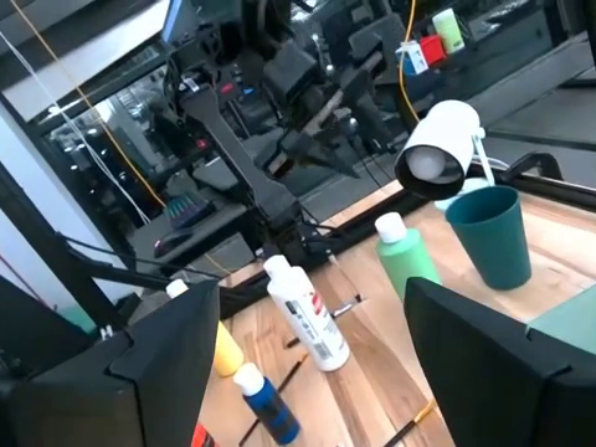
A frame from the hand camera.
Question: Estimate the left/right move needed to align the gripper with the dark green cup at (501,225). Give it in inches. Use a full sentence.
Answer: The left/right gap between the gripper fingers and the dark green cup at (501,225) measures 8.9 in to the right.

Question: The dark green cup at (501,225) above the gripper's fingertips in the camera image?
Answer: Yes.

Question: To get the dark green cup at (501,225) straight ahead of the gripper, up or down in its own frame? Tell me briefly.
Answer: The gripper should go down.

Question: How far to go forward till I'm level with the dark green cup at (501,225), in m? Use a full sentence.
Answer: Only counting the approach direction, the dark green cup at (501,225) is forward of the fingertip plane by 0.309 m.

